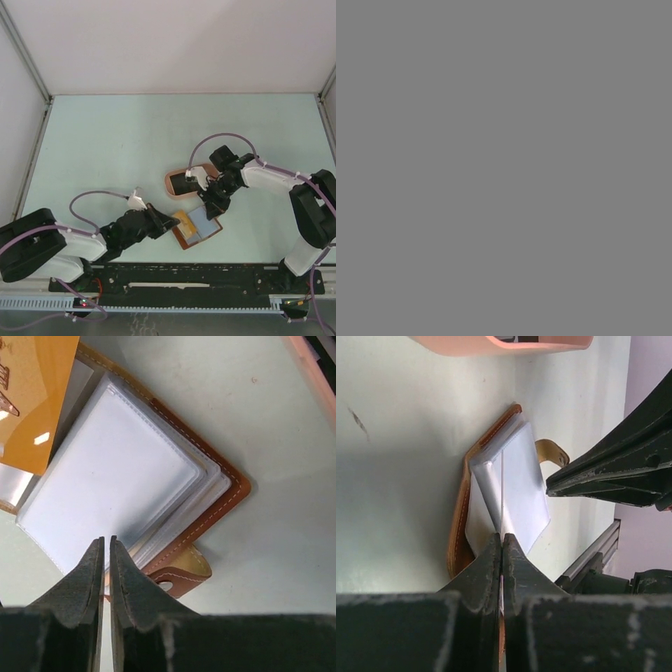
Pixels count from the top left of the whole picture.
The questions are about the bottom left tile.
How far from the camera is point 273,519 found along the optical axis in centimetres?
15.2

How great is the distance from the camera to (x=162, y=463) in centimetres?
13.4

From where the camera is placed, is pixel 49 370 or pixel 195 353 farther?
pixel 195 353

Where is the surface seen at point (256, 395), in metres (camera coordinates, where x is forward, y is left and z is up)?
(0.136, -0.033, 0.042)

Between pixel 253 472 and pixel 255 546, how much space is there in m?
0.035

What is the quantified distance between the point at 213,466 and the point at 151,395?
0.042 metres

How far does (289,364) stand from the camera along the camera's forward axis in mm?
129

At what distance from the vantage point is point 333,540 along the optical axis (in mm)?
148

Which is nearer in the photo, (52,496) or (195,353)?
(195,353)

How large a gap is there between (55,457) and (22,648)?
131mm

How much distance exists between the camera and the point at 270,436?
0.458 feet

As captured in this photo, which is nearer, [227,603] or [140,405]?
[140,405]

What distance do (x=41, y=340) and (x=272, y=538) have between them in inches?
4.84

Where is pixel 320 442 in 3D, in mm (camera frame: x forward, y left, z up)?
(136, -56, 23)

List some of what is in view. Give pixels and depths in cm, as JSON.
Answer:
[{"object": "gold VIP card", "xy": [4, 393], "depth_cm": 12.1}, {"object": "card holder", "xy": [119, 469], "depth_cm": 14.1}]

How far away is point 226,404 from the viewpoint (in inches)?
5.49

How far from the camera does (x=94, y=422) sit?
137 mm

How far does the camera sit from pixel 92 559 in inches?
4.42
